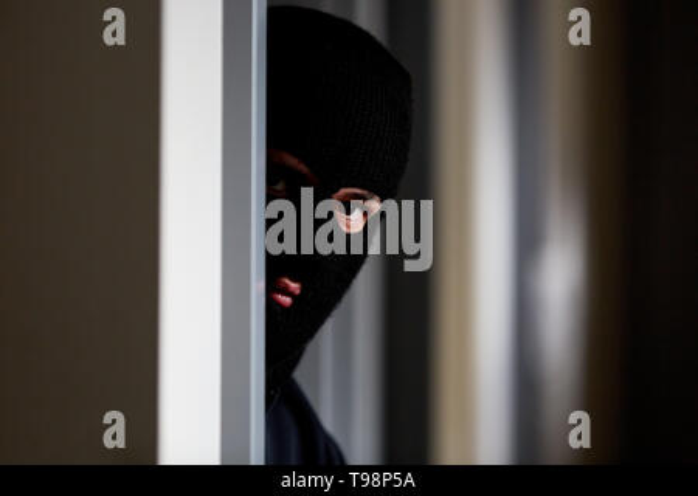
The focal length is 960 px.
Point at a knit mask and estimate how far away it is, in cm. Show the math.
Position in the image: (335, 146)
Endpoints: (279, 385), (345, 22)
Apparent span = sqrt((345 - 279)**2 + (385 - 22)**2) = 369 px
Real span ~ 27.0 cm
Depth = focal length * real span / apparent span = 960 * 27.0 / 369 = 70.2 cm
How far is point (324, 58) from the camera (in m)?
0.712
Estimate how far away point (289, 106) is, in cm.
69.8
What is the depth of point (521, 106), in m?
0.756
